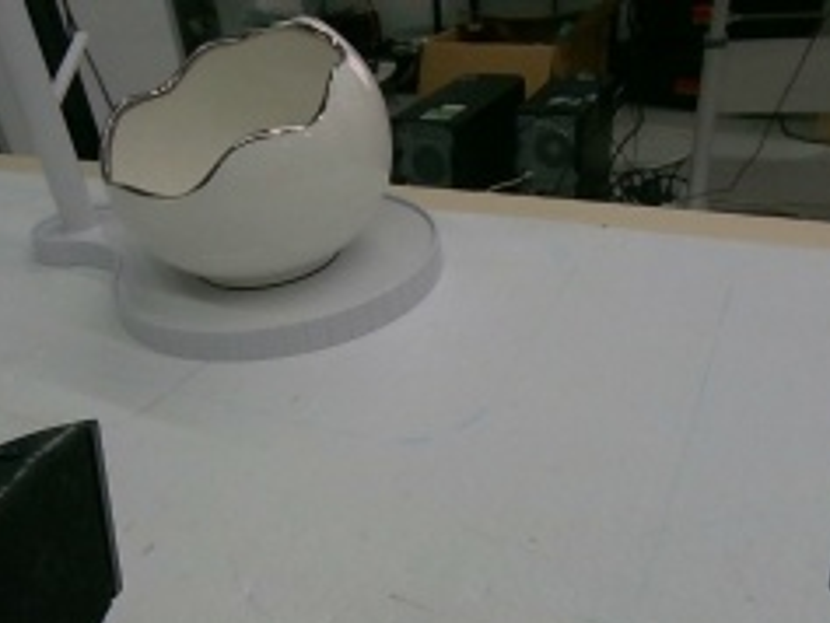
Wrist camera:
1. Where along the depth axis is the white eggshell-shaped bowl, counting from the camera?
In camera coordinates, the white eggshell-shaped bowl has a depth of 0.295 meters.
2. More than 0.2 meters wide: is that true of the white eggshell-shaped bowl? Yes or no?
No
